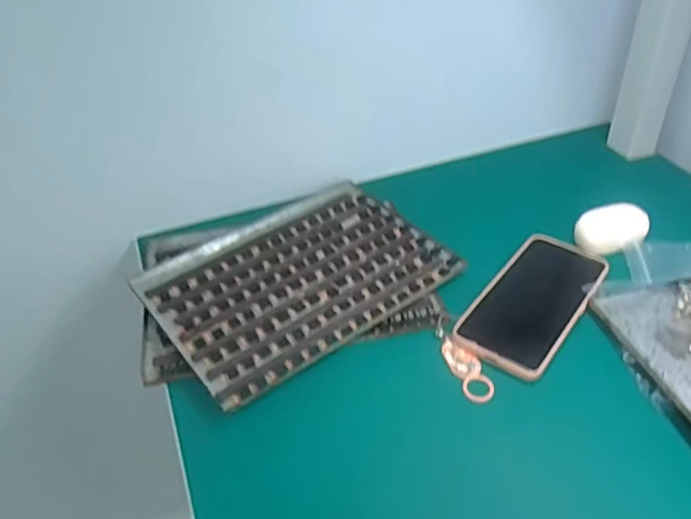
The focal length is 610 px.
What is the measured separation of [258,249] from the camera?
22.94 inches

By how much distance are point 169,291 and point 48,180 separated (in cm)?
26.2

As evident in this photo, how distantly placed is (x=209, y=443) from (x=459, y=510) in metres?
0.18

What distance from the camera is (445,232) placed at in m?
0.67

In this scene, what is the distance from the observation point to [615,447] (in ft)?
1.37

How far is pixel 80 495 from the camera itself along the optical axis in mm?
965

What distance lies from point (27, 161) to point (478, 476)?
0.55 metres

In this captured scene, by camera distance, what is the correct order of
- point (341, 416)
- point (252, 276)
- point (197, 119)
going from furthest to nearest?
point (197, 119) → point (252, 276) → point (341, 416)

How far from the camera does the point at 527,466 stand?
1.389 feet

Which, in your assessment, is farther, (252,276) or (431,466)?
(252,276)

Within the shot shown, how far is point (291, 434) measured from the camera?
442 millimetres

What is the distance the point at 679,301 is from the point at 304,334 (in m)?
0.32

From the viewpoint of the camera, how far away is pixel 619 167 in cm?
70.2

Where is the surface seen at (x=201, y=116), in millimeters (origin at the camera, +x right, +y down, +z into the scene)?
(-200, -200, 856)

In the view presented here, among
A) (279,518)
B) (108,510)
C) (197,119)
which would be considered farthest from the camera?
(108,510)

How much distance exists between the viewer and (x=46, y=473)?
90.3 cm

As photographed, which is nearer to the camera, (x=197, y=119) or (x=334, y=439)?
(x=334, y=439)

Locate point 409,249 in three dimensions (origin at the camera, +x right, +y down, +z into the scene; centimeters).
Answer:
(6.1, -1.0, 57.4)

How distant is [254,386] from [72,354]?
1.612 feet

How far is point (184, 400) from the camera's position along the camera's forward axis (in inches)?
18.03

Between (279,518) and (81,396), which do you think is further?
(81,396)

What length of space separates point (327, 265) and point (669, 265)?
31.1 centimetres

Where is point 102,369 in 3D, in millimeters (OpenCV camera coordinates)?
(-351, 158, 903)
